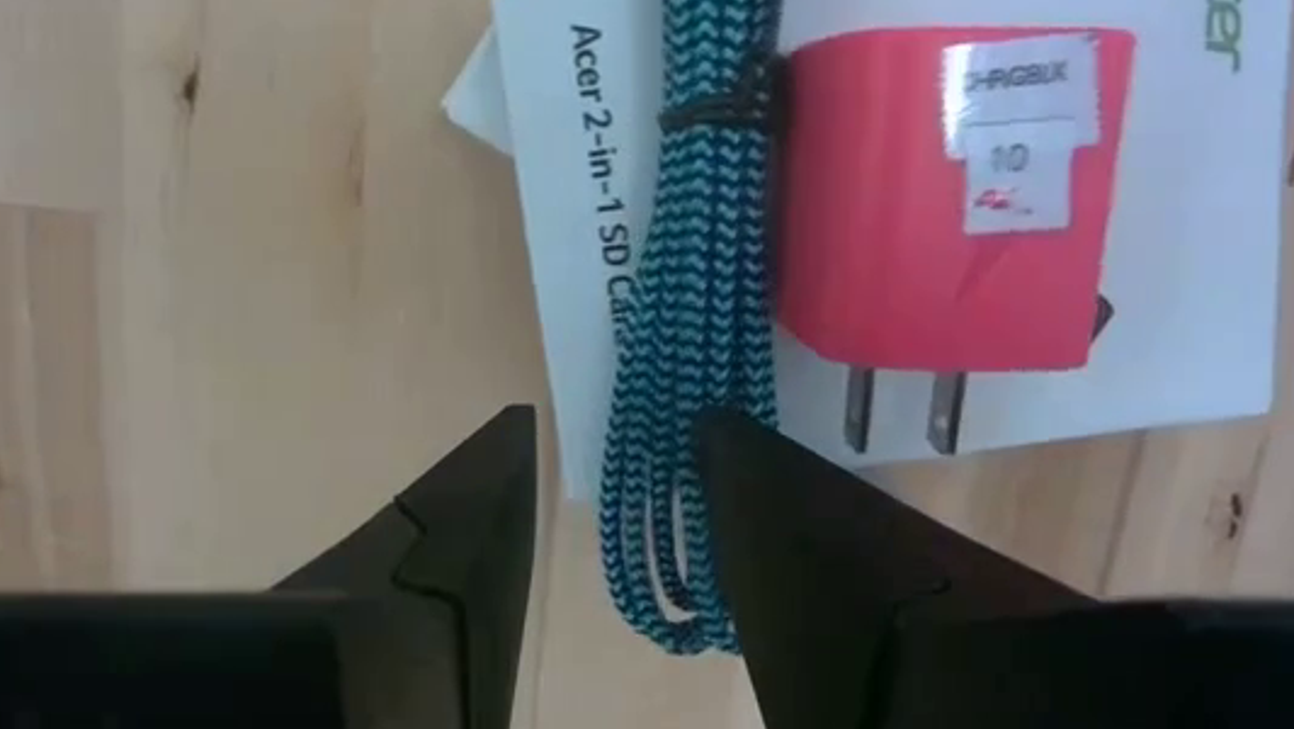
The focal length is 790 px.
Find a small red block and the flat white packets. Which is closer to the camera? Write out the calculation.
Small red block: at (950, 193), depth ≈ 8.6 cm
Flat white packets: at (1195, 222), depth ≈ 12.0 cm
Comparison: 8.6 < 12.0
Closer: small red block
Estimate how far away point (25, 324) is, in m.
0.157
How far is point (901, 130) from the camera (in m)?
0.086
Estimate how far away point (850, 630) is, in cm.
6.6
